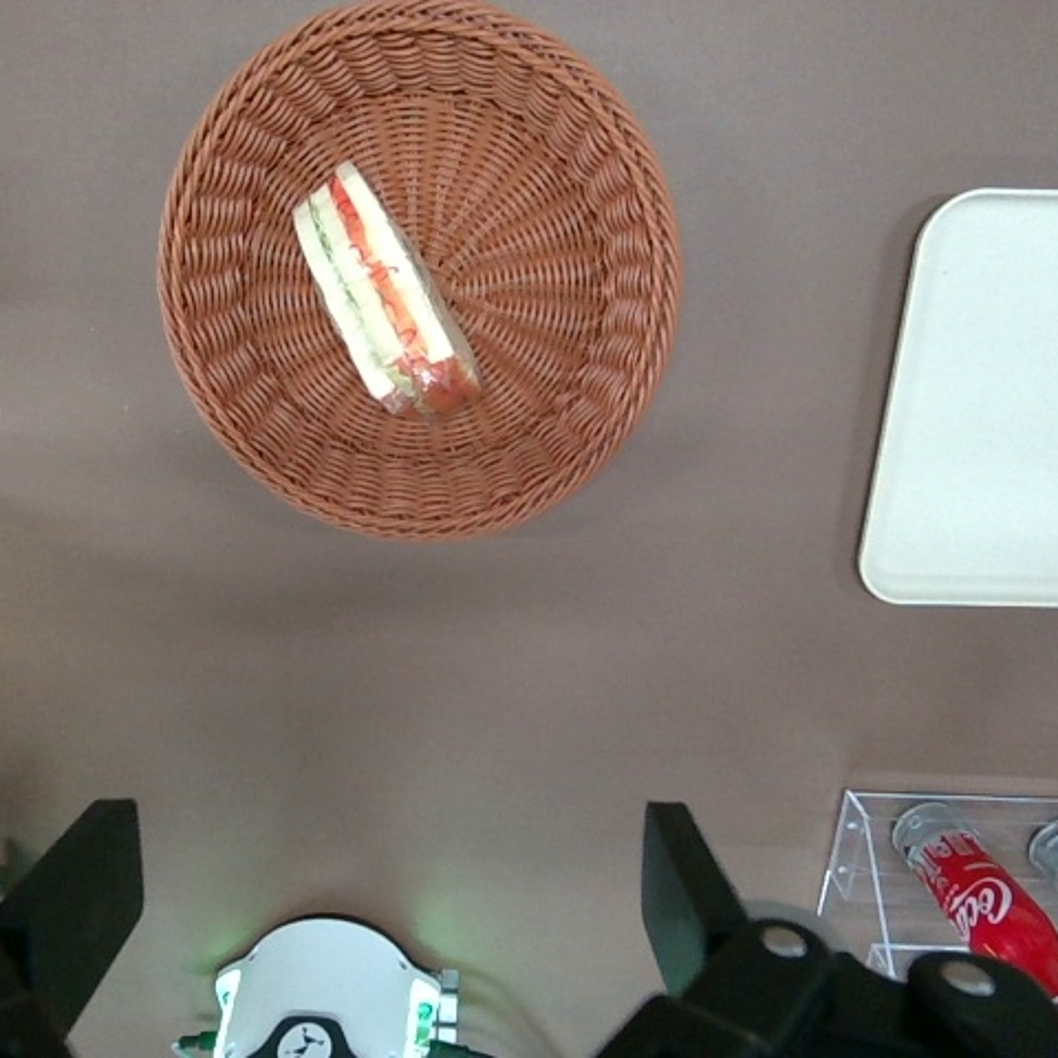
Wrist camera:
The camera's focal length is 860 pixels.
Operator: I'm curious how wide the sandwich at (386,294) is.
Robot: Approximately 0.052 m.
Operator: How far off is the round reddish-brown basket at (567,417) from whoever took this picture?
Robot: Approximately 0.529 m.
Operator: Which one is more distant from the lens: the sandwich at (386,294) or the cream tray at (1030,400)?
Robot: The cream tray.
